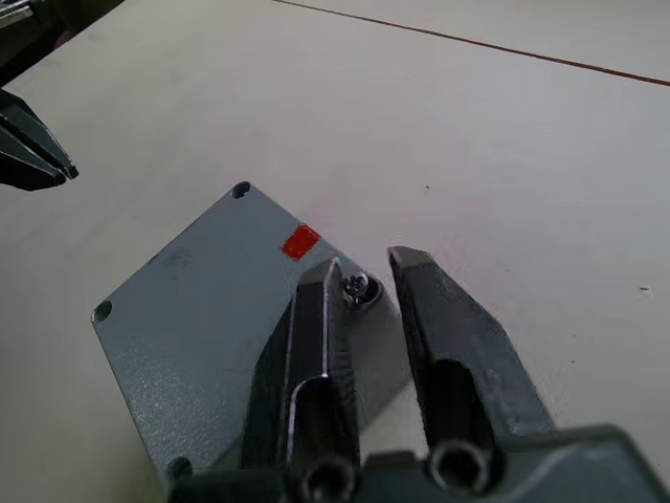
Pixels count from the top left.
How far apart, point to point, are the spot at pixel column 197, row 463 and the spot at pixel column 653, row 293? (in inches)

That's roughly 5.7 in.

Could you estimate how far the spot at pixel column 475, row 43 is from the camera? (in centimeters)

The depth is 23.4 cm.

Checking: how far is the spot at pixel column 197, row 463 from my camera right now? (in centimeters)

Its depth is about 9.3 cm.

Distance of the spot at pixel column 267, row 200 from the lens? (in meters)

0.135 m or so.

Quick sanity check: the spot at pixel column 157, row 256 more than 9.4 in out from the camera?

Nope

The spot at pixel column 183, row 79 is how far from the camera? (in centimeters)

It's 31.0 cm away.

